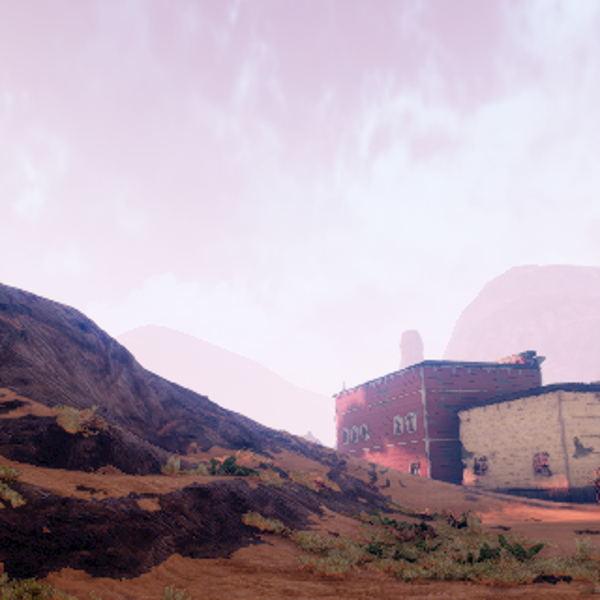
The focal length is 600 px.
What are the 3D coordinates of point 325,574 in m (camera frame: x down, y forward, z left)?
(4.49, 9.12, -0.41)

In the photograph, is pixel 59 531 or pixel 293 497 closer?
pixel 59 531

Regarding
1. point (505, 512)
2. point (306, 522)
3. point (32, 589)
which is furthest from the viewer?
point (505, 512)

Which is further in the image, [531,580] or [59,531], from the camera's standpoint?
[531,580]

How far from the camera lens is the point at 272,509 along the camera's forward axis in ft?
43.4

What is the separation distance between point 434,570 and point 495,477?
36.8 metres

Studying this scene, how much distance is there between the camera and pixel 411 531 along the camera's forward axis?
14.4m

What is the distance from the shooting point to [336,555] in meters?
10.0

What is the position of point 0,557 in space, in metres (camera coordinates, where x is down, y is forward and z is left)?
(3.10, 6.51, 3.59)

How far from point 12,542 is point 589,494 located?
127 feet

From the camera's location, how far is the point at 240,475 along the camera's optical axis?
15.2 m

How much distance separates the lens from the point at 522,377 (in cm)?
5281

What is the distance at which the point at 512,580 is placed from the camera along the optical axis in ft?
27.0

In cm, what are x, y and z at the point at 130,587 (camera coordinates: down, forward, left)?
(365, 690, 214)

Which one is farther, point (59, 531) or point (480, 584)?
point (480, 584)

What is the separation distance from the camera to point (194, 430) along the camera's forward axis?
25729 millimetres

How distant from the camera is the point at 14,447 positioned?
11045 mm

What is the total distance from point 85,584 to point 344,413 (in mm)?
55417

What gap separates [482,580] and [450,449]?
41456mm

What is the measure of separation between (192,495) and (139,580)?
151 inches

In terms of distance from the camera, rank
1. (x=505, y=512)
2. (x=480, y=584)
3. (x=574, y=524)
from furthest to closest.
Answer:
(x=505, y=512), (x=574, y=524), (x=480, y=584)

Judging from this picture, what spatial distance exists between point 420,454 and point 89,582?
43.9 meters

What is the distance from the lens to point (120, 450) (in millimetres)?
13295
